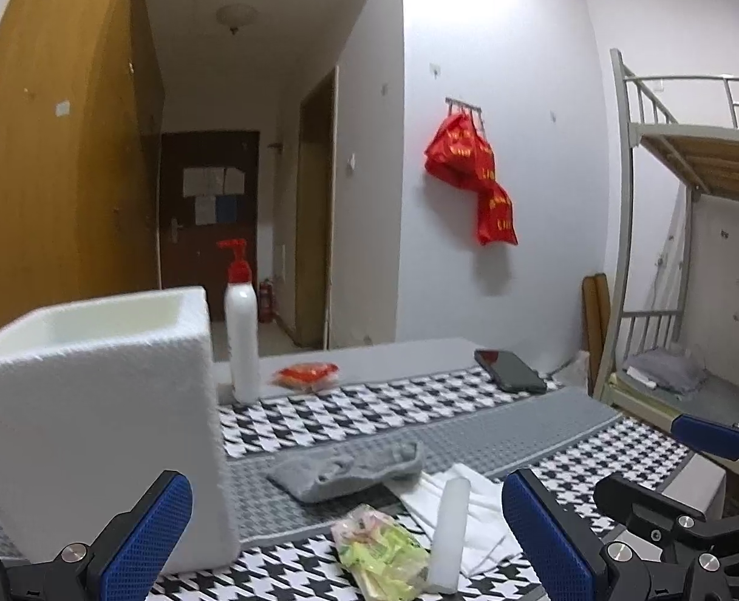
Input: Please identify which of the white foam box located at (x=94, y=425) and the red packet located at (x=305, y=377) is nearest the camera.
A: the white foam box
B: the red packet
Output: A
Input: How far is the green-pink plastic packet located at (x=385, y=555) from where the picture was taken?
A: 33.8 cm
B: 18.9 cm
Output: B
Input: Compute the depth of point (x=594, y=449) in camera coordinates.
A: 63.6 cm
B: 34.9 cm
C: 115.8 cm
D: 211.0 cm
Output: B
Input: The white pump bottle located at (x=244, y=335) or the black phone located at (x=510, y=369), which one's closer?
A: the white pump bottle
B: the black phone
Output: A
